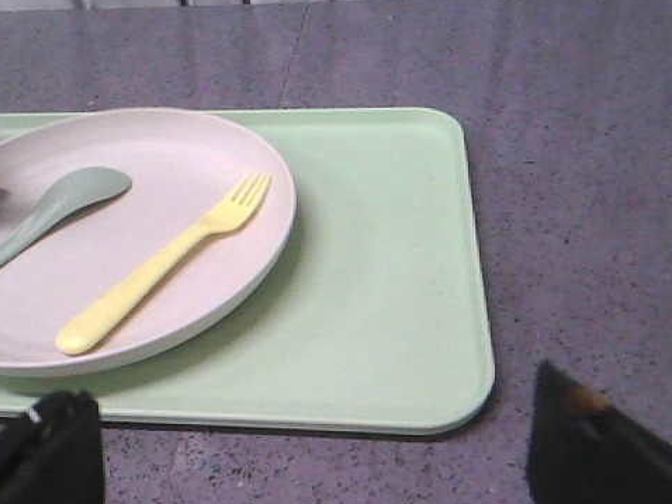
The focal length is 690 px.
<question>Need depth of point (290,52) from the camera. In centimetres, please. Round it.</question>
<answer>60</answer>
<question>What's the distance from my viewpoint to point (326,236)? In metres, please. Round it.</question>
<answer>0.40</answer>
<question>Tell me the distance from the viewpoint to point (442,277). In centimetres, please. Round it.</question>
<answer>37</answer>
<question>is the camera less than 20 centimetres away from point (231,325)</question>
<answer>nope</answer>
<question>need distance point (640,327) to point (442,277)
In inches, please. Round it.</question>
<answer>4</answer>
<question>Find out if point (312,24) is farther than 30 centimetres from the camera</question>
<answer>yep</answer>
